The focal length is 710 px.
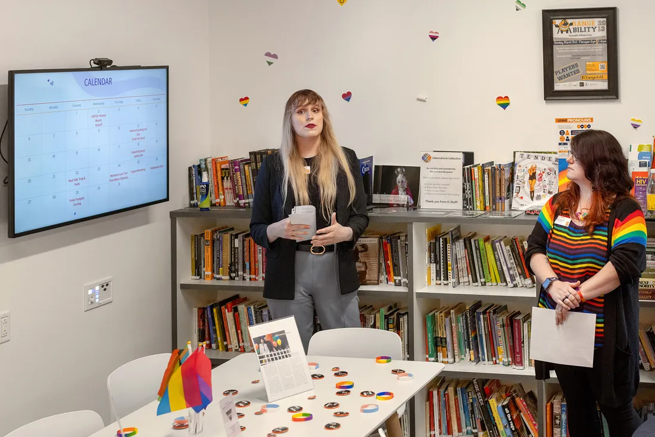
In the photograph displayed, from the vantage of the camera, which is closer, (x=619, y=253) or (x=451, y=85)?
(x=619, y=253)

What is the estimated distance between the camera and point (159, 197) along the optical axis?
3.73 meters

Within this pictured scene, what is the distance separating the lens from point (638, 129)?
12.0 feet

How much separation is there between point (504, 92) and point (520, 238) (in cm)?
81

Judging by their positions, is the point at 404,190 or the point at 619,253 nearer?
the point at 619,253

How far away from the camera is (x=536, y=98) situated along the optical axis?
3830 millimetres

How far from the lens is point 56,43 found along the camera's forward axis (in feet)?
10.2

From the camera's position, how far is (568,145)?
12.4 ft

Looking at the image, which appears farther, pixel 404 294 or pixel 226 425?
pixel 404 294

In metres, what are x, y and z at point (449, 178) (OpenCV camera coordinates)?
(0.66, -0.22, 3.85)

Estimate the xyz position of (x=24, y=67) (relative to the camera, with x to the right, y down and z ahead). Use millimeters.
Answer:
(-1252, -623, 2936)

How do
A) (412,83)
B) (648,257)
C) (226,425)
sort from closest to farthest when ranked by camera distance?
(226,425)
(648,257)
(412,83)

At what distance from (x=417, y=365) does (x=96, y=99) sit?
1.83 metres

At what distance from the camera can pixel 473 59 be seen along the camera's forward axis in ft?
12.8

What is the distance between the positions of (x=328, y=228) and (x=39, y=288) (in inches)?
50.8

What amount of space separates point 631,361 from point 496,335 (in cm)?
102

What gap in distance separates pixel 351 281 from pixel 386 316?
584mm

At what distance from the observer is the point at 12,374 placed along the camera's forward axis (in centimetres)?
291

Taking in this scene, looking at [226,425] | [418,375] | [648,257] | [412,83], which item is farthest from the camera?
[412,83]

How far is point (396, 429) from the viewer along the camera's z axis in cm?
258

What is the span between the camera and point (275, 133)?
14.2 feet

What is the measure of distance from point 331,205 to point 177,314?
1269 millimetres

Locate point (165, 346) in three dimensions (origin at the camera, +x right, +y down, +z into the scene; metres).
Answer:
(-0.92, 0.73, 4.06)
